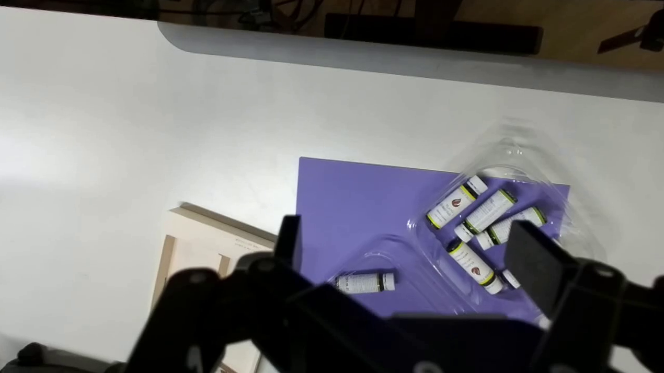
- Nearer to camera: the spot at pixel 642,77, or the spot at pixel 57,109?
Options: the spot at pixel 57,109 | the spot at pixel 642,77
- the spot at pixel 642,77
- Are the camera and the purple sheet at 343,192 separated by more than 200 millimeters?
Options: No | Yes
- Yes
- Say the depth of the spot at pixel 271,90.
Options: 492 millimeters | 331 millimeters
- 492 millimeters
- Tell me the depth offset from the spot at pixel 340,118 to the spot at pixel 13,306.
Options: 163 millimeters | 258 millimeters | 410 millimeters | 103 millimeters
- 163 millimeters
